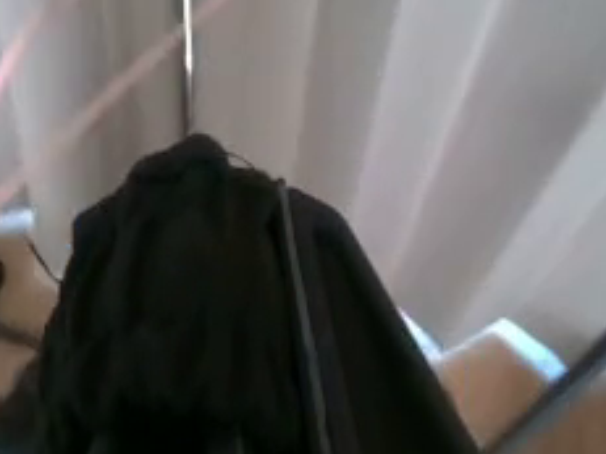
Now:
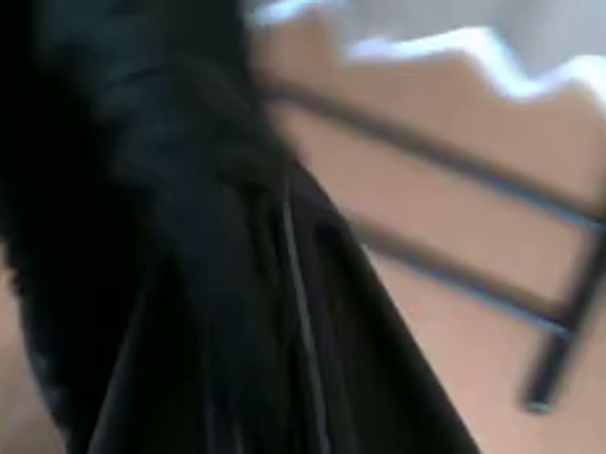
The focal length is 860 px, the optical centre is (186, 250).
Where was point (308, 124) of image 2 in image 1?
hidden
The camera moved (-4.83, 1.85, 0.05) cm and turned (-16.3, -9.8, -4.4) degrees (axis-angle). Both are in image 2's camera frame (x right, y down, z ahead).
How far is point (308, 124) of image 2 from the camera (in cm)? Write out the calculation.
Same point in image 1: hidden, so can't triangulate
Depth ≈ 136.6 cm
